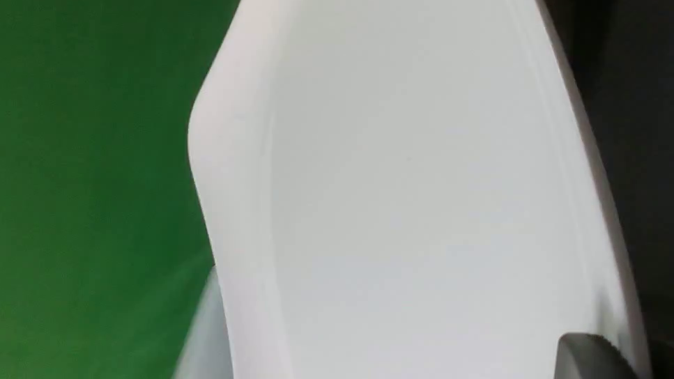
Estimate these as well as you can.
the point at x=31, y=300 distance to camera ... 23.1 inches
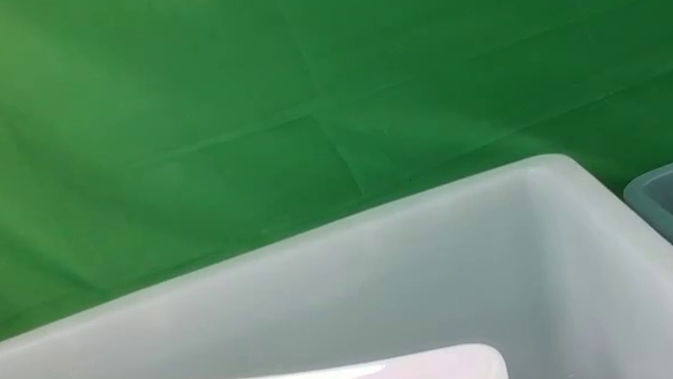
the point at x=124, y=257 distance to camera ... 27.8 inches
